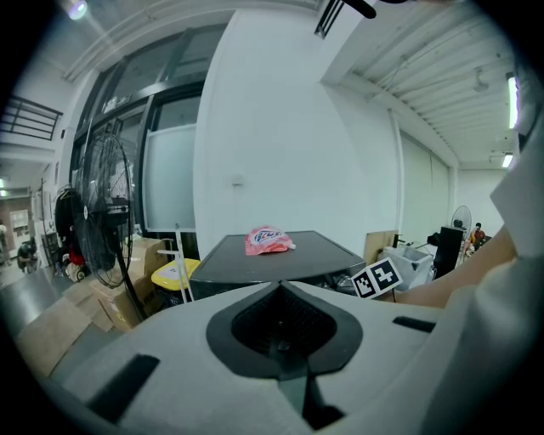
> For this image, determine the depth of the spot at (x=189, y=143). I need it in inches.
45.3 inches.
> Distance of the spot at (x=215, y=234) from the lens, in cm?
102.4 centimetres.
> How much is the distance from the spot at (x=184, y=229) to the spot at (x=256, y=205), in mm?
941 millimetres.
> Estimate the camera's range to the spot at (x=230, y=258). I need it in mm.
466 millimetres.
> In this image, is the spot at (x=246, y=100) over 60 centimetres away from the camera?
Yes.
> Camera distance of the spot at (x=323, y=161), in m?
1.065 metres.
